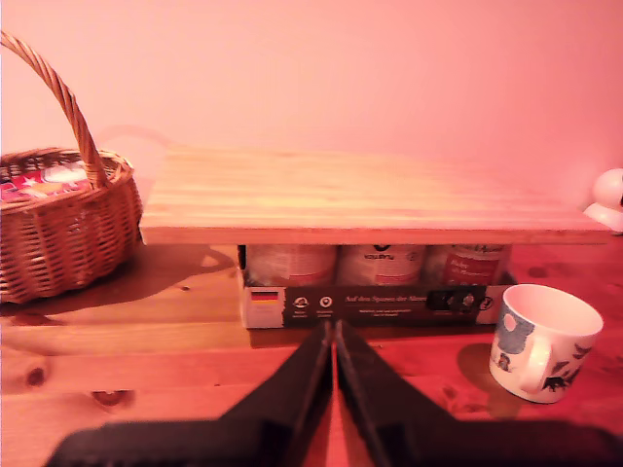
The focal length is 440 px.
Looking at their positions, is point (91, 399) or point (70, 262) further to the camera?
point (70, 262)

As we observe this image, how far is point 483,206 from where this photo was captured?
18.78 inches

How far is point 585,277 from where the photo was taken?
669 millimetres

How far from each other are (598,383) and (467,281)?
159 mm

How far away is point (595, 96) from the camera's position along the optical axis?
822 mm

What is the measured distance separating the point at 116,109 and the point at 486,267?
0.566 meters

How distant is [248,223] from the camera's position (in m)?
0.370

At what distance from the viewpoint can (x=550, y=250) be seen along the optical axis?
753mm

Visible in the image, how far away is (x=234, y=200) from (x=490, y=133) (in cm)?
58.2

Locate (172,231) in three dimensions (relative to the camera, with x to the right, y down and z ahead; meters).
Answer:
(-0.120, -0.009, 0.352)

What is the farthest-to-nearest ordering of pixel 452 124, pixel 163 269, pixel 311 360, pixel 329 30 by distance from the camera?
pixel 452 124 > pixel 329 30 > pixel 163 269 > pixel 311 360

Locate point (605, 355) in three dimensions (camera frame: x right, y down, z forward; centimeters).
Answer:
(31.4, 12.6, 49.1)

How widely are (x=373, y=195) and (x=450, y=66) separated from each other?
394mm

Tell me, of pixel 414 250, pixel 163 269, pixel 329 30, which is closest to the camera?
pixel 414 250

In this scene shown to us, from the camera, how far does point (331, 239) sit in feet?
1.266

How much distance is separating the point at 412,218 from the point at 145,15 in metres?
0.483

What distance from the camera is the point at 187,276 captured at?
55.2 cm

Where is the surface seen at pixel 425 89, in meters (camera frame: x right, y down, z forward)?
(0.175, -0.260, 0.750)

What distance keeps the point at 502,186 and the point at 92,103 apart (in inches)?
23.17

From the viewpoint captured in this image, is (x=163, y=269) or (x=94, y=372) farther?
(x=163, y=269)

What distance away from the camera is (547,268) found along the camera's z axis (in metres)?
0.685

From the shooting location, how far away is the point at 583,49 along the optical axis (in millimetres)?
774

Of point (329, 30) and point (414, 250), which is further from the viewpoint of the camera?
point (329, 30)
